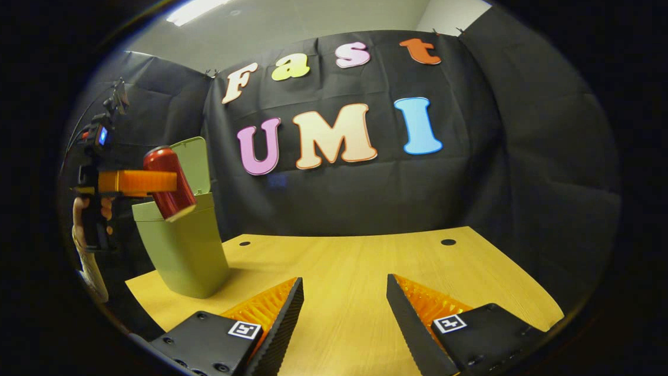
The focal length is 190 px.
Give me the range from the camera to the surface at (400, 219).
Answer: ~77.0 cm.
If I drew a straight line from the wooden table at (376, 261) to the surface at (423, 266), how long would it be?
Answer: ~14.5 cm.
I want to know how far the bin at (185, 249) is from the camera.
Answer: ~30.5 cm.
